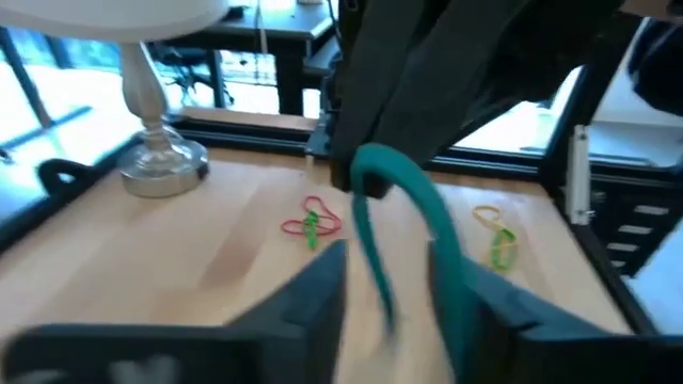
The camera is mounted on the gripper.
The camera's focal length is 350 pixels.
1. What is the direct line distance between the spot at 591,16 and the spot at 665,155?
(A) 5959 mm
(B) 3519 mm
(B)
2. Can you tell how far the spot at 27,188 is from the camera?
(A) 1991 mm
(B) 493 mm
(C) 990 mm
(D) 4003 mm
(A)
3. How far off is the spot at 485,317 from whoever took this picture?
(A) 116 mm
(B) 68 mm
(B)
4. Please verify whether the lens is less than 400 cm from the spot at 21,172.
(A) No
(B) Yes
(B)
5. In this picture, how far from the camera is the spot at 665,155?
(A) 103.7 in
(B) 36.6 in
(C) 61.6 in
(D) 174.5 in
(A)
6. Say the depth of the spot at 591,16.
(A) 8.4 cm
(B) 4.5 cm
(A)
